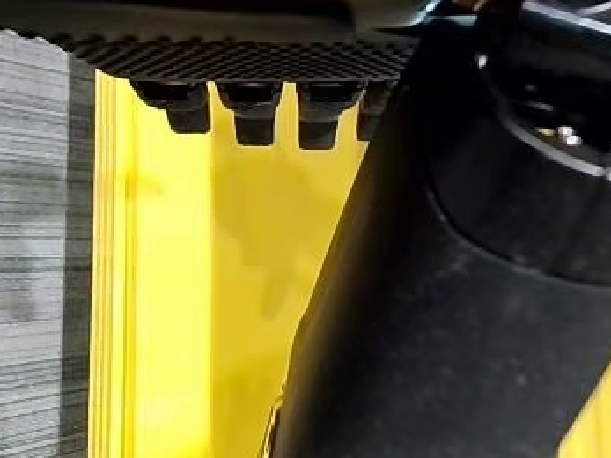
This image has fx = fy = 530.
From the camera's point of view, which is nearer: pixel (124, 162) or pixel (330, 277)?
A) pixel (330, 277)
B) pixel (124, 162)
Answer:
A
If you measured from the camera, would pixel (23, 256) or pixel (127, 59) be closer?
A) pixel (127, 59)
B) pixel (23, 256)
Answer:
A
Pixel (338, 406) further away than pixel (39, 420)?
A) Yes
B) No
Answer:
B
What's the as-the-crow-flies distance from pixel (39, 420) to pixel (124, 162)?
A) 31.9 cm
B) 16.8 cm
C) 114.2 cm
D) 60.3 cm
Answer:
A
